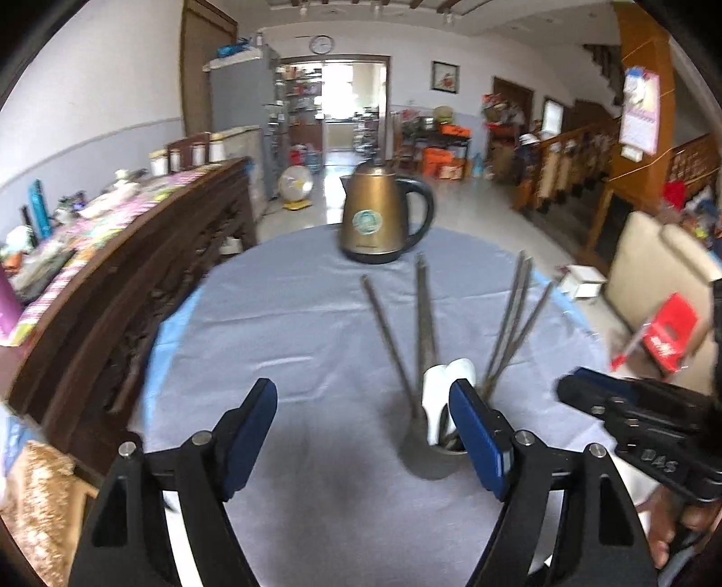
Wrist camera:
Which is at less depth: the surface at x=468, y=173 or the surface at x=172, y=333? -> surface at x=172, y=333
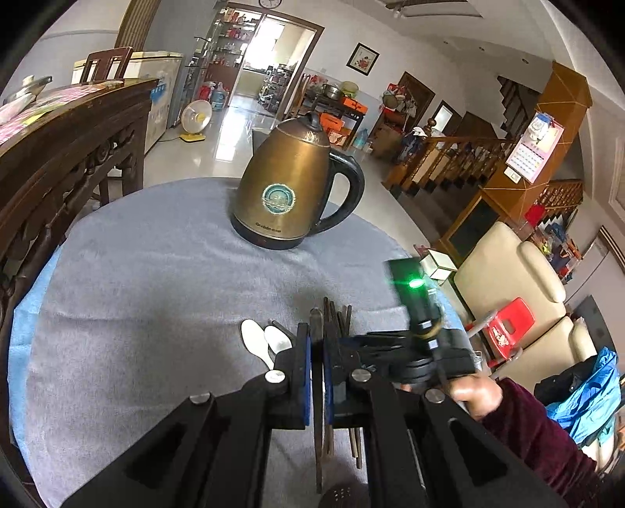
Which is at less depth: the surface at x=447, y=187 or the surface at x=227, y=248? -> surface at x=227, y=248
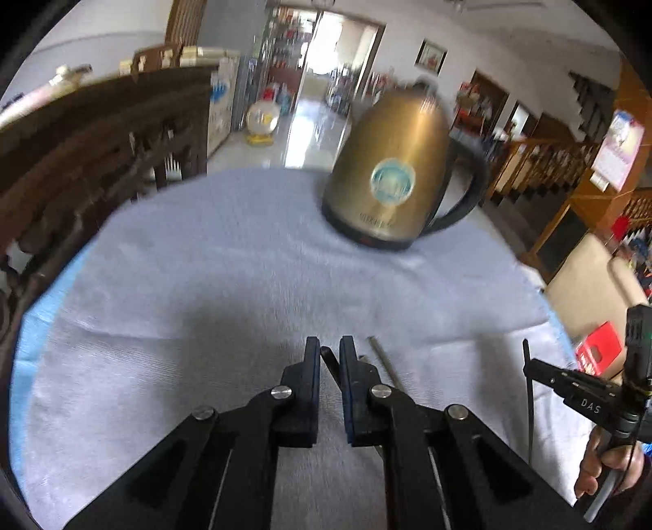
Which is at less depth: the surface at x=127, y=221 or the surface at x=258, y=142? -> surface at x=127, y=221
